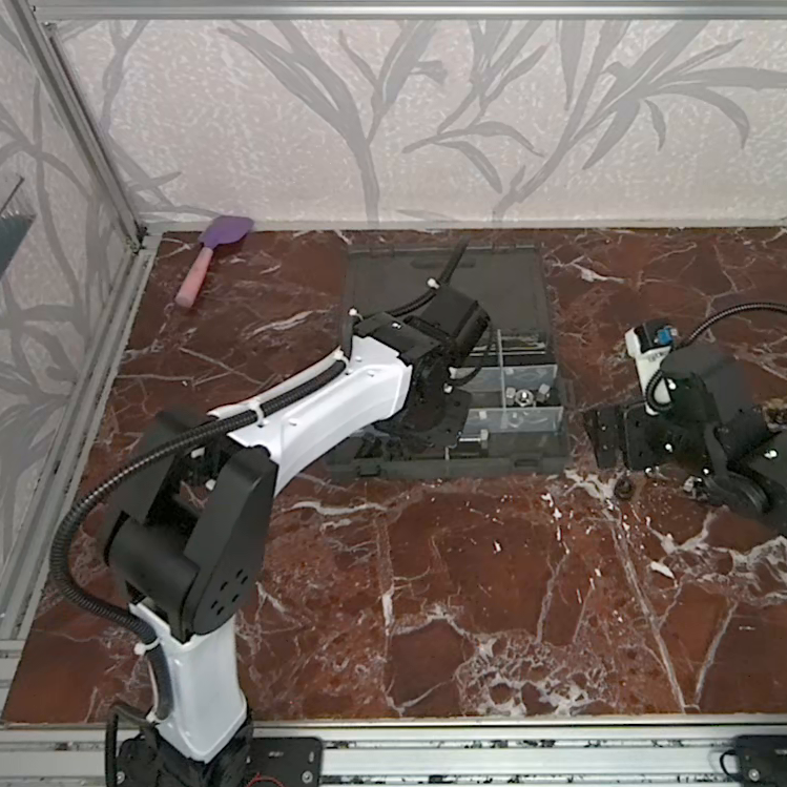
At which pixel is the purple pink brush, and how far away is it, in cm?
(227, 227), 125.5 cm
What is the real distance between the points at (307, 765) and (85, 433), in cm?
52.5
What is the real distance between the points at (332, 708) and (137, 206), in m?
0.817
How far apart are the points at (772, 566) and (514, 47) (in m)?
0.727
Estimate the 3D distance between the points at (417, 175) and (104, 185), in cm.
46.7
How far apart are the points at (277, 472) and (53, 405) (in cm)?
72.2
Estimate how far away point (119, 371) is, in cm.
107.7
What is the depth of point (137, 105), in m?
1.100
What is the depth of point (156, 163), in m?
1.184
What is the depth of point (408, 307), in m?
0.765
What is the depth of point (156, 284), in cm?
117.3
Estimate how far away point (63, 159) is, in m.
1.088
